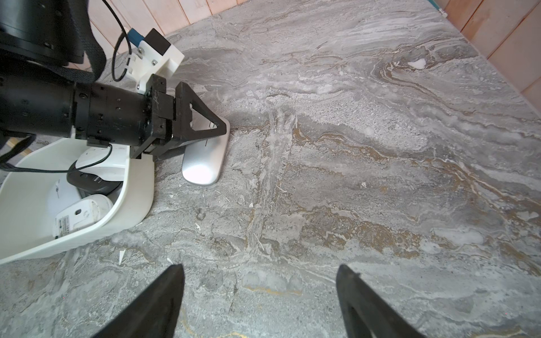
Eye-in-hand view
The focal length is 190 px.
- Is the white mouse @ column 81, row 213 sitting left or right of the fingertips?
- left
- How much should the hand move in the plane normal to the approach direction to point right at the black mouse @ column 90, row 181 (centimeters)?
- left by 27.9 cm, then down by 7.0 cm
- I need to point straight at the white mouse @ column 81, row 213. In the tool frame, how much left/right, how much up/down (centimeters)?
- left by 26.8 cm, then down by 9.7 cm
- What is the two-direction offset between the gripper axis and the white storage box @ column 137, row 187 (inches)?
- left by 7.0 in, then down by 2.3 in
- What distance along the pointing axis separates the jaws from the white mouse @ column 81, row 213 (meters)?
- 0.158 m
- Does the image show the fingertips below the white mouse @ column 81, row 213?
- yes
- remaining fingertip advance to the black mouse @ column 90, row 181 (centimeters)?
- 20.1 cm
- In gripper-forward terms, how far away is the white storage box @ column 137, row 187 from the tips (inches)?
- 6.6 in
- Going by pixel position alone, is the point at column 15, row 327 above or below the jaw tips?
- below
